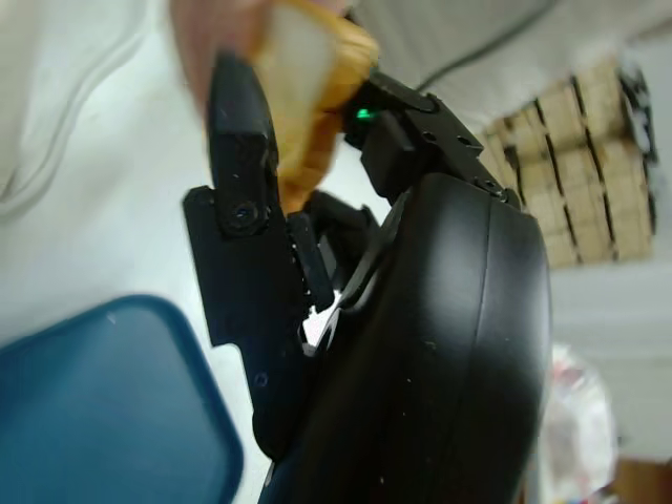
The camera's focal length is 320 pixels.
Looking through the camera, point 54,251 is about 18.5 centimetres away.
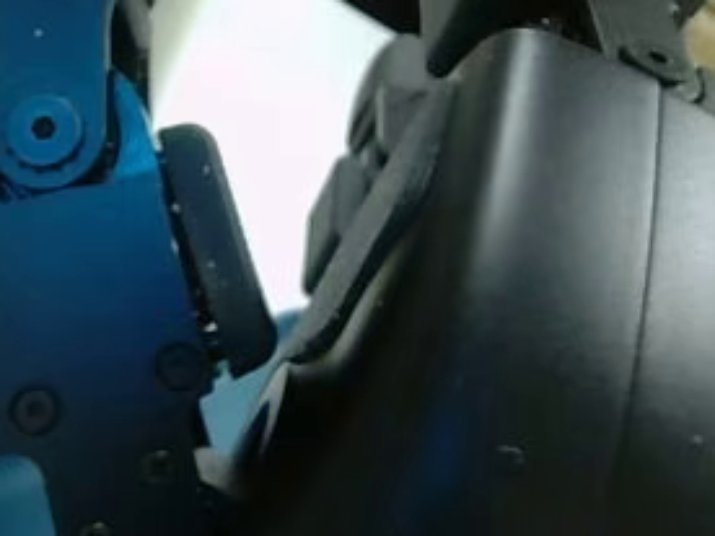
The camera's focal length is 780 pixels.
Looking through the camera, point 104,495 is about 6.7 centimetres away.
